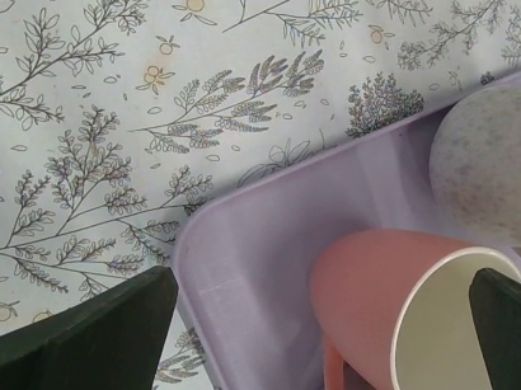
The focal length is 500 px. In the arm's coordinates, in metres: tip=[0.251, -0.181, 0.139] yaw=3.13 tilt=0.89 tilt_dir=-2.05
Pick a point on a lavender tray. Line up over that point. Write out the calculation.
Lavender tray: at (247, 250)
Spot straight below the gripper: (209, 227)
Gap right in the picture: about 0.021 m
Gap up in the picture: about -0.015 m
Picture right, in the arm's axes = (cos(yaw), sin(yaw)) = (cos(3.13), sin(3.13)) = (-1.000, 0.012)
Picture up, in the arm's axes = (-sin(yaw), cos(yaw)) = (-0.012, -1.000)
Move = gap right * picture right + gap up * picture up = 0.021 * (-1.000, 0.012) + (-0.015) * (-0.012, -1.000) = (-0.021, 0.015) m
New position = tip + move = (0.251, -0.181) + (-0.021, 0.015) = (0.230, -0.166) m
Length of the move = sqrt((-0.021)^2 + 0.015^2) = 0.026 m
Lined up before moving (within 0.02 m)? 0.026 >= 0.02, so no
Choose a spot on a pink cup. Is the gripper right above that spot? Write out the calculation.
Pink cup: at (388, 289)
Spot straight below the gripper: (209, 227)
Gap right in the picture: about 0.053 m
Gap up in the picture: about -0.020 m
Picture right, in the arm's axes = (cos(yaw), sin(yaw)) = (cos(3.13), sin(3.13)) = (-1.000, 0.012)
Picture up, in the arm's axes = (-sin(yaw), cos(yaw)) = (-0.012, -1.000)
Move = gap right * picture right + gap up * picture up = 0.053 * (-1.000, 0.012) + (-0.020) * (-0.012, -1.000) = (-0.053, 0.021) m
New position = tip + move = (0.251, -0.181) + (-0.053, 0.021) = (0.198, -0.160) m
Length of the move = sqrt((-0.053)^2 + 0.021^2) = 0.057 m
Lined up (within 0.02 m)? 0.057 >= 0.02, so no
